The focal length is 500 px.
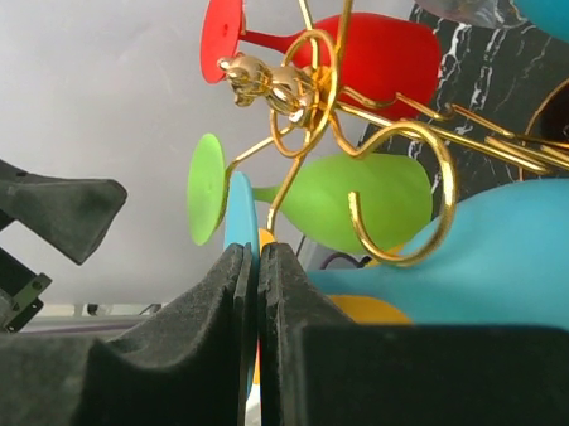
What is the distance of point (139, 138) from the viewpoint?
0.627 m

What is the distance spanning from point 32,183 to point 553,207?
271 millimetres

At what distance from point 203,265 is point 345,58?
498 millimetres

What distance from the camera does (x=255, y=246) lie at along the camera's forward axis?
0.468ft

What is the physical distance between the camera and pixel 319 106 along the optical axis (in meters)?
0.249

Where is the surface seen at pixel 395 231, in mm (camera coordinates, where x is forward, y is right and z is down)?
(361, 81, 13)

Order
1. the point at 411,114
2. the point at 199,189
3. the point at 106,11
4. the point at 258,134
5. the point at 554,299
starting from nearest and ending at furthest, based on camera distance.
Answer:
the point at 554,299 < the point at 199,189 < the point at 411,114 < the point at 106,11 < the point at 258,134

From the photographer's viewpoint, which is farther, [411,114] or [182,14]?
[182,14]

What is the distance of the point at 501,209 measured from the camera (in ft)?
0.593

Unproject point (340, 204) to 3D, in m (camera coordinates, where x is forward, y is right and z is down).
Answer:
(0.346, 0.039, -0.006)

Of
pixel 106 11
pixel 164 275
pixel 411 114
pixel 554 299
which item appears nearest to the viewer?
pixel 554 299

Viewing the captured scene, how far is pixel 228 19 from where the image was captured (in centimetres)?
32.5

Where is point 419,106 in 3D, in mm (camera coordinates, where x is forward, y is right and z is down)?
(338, 93, -73)

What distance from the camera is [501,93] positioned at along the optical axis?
49.0 centimetres

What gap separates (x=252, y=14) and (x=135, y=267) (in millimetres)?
396

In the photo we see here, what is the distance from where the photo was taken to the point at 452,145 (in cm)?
54.6

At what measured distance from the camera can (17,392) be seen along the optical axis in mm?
31

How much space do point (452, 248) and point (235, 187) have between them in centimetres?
7.9

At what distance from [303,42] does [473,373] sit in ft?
0.837

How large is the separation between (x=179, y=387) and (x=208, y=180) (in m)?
0.284

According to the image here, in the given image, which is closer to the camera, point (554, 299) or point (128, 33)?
point (554, 299)

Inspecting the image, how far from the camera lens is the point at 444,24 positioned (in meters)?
0.567

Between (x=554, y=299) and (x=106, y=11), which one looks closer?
(x=554, y=299)
